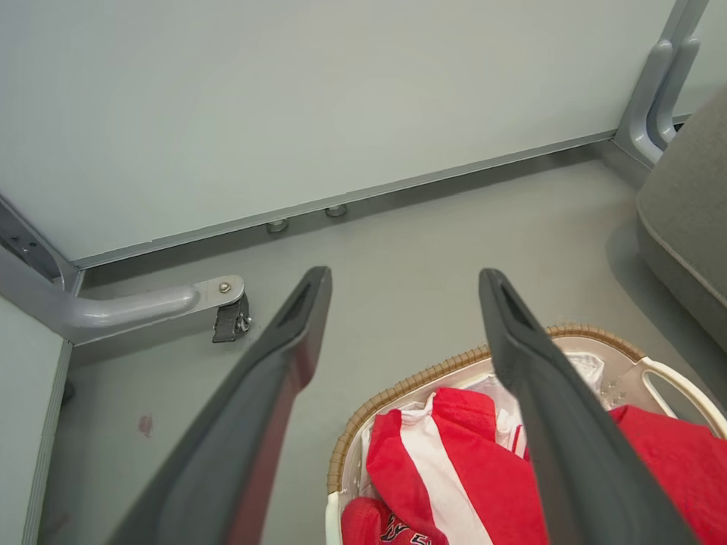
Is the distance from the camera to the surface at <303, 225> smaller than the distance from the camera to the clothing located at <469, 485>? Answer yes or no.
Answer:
no
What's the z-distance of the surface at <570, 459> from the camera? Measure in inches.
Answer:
roughly 2.2 in
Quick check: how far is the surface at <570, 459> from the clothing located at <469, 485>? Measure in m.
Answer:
roughly 0.289 m
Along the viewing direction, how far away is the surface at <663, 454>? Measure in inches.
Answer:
roughly 9.5 in
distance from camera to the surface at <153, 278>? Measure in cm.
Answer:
roughly 61.1 cm
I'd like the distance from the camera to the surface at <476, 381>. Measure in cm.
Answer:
roughly 33.7 cm
